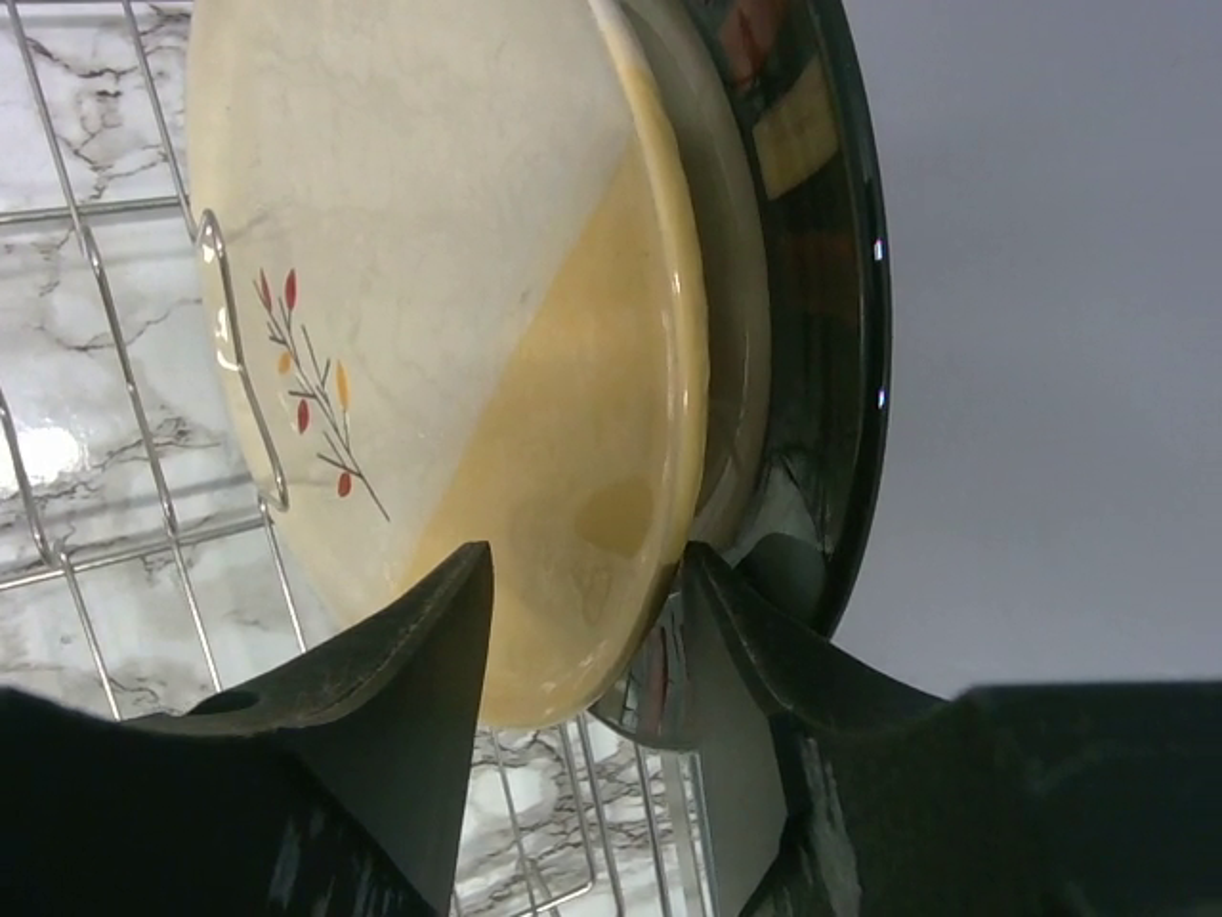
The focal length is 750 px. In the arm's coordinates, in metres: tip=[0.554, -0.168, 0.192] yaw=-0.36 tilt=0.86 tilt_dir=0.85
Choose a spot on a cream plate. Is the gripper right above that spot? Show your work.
Cream plate: pixel (443, 186)
Spot straight below the gripper: (585, 561)
Offset right in the picture ≈ -0.022 m
Offset up in the picture ≈ 0.077 m
Picture right, in the arm's axes = (cos(yaw), sin(yaw)) = (cos(-0.36), sin(-0.36)) = (0.936, -0.352)
Picture up, in the arm's axes = (-sin(yaw), cos(yaw)) = (0.352, 0.936)
Move = offset right × picture right + offset up × picture up = -0.022 × (0.936, -0.352) + 0.077 × (0.352, 0.936) = (0.007, 0.080) m
Goal = tip + move = (0.554, -0.168) + (0.007, 0.080) = (0.561, -0.088) m
Distance to move = √(0.007² + 0.080²) = 0.080 m
Lined up (within 0.02 m)? 0.080 ≥ 0.02, so no
